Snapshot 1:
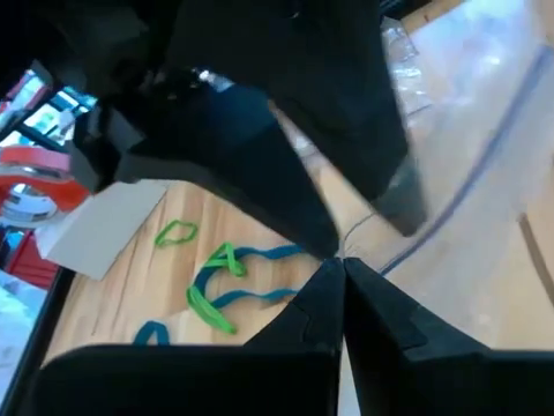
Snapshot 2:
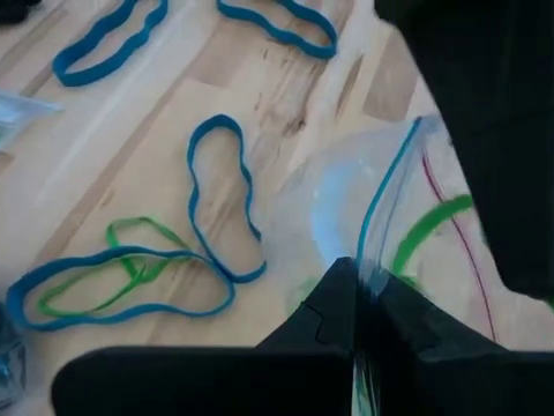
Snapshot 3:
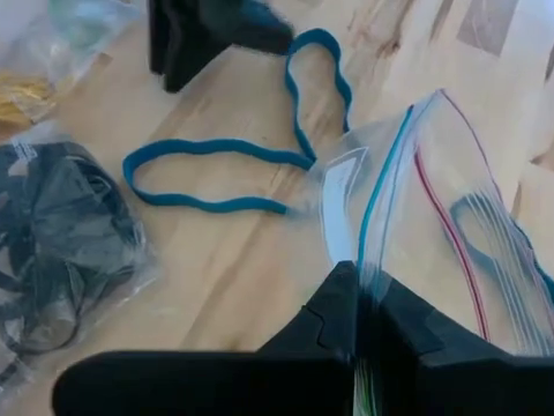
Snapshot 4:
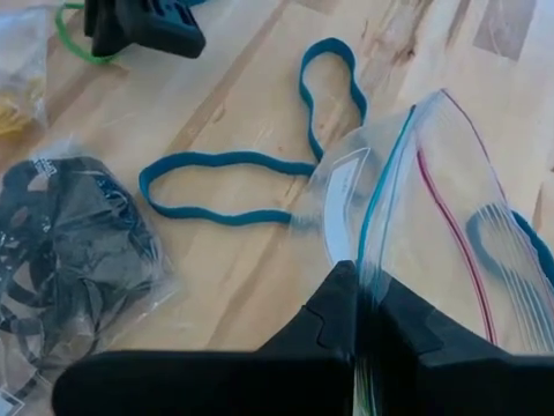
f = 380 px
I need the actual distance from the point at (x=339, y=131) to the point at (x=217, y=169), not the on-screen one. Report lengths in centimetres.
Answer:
The distance is about 10.3 centimetres.
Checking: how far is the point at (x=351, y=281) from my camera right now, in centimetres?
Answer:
That's 8.5 centimetres.
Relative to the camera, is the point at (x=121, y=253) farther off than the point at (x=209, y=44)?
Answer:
No.
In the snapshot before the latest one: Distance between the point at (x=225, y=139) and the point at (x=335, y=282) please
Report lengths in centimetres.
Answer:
Around 22.4 centimetres, point to point.
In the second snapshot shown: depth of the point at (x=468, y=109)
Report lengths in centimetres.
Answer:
8.3 centimetres.
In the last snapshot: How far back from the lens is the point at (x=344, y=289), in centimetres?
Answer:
Roughly 8.0 centimetres from the viewpoint.
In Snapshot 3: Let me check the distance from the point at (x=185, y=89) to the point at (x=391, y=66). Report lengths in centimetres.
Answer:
They're about 18.3 centimetres apart.
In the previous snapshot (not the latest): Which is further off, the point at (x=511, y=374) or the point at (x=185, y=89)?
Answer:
The point at (x=185, y=89) sits farther back.
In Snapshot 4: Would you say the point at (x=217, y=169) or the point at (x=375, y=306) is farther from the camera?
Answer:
That would be the point at (x=217, y=169).
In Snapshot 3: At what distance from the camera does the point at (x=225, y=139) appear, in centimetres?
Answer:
Its depth is about 29.1 centimetres.
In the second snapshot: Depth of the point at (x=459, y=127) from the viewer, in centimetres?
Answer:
Maybe 8.6 centimetres.
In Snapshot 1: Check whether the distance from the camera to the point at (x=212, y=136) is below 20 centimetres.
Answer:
Yes.
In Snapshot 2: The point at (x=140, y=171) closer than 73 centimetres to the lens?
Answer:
Yes.
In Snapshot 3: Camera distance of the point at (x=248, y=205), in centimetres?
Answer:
I'd say 27.7 centimetres.
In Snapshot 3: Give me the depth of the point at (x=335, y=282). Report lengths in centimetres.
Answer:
I'd say 8.4 centimetres.
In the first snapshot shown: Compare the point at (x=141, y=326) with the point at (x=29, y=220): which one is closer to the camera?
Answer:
I'd say the point at (x=141, y=326).
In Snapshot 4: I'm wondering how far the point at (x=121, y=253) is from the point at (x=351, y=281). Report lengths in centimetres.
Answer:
They're about 17.6 centimetres apart.
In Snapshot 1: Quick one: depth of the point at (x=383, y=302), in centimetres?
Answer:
Somewhere near 7.4 centimetres.
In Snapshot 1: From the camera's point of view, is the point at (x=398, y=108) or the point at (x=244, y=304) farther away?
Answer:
The point at (x=244, y=304) is the more distant one.
